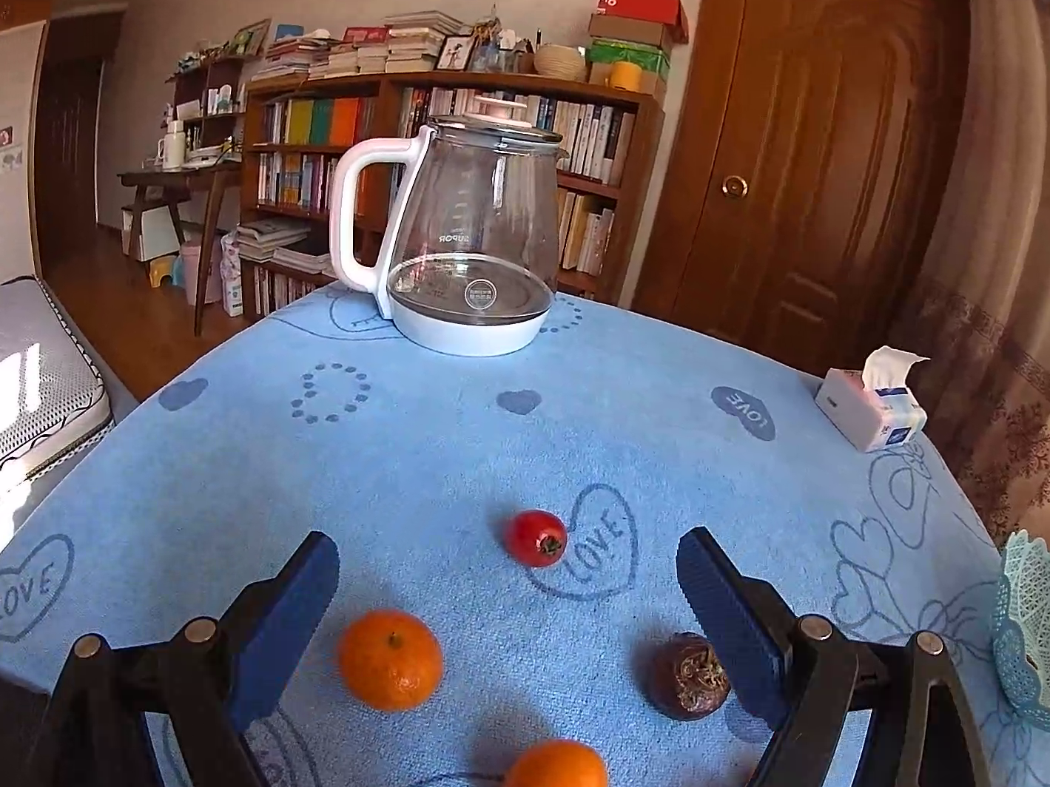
Distance, the dark wrinkled fruit at pixel (688, 674) to the tissue pack at pixel (872, 407)? [cm]

~37.4 cm

Distance, the red tomato at pixel (535, 538) to the orange at pixel (388, 658)? [cm]

~9.2 cm

I'm curious how wide the red tomato at pixel (535, 538) is. [cm]

~3.3 cm

